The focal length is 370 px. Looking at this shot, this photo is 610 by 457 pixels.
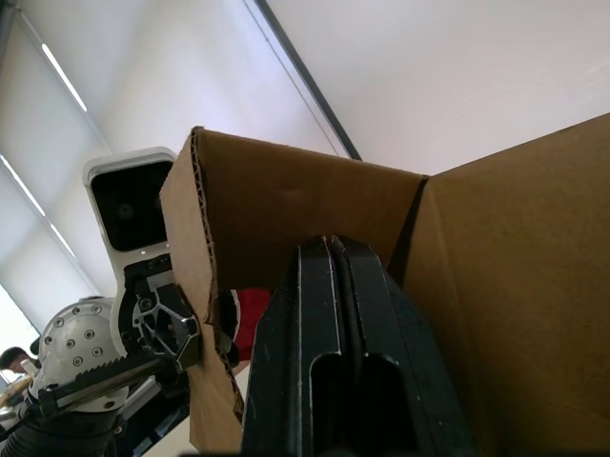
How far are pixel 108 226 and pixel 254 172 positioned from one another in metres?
0.12

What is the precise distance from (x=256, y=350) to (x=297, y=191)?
49 millimetres

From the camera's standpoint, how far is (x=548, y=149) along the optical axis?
0.08m

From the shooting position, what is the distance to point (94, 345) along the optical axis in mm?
231

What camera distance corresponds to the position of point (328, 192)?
4.09 inches

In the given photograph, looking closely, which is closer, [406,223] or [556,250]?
[556,250]

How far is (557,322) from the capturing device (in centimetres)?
7.7

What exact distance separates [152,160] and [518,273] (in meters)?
0.16

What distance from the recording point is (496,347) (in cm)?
8.8

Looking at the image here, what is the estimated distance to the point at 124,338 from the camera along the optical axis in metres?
0.17

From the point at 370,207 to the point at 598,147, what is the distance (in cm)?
5.4

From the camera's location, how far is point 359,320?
6.5 cm

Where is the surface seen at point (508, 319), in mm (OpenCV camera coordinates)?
(47, 21, 85)

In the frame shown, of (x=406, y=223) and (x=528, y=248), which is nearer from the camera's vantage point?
(x=528, y=248)

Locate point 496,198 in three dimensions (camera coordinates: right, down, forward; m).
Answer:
(0.046, -0.007, 0.090)

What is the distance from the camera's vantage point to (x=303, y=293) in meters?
0.07

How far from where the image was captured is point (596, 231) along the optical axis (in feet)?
0.24

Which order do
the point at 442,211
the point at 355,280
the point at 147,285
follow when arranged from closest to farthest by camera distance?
1. the point at 355,280
2. the point at 442,211
3. the point at 147,285

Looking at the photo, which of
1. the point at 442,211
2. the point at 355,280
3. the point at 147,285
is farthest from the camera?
the point at 147,285

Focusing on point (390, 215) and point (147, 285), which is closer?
point (390, 215)

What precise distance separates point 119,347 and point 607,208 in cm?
18.9

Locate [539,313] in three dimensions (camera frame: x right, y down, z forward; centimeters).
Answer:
(5.1, 1.8, 8.0)

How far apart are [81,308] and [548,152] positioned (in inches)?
10.06
